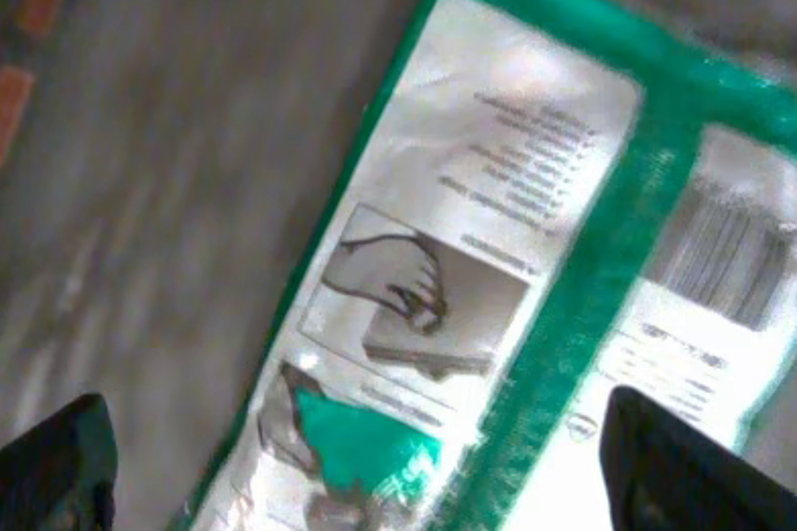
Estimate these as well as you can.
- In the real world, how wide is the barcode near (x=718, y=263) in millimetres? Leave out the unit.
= 34
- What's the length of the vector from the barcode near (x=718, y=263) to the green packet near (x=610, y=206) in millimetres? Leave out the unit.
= 33
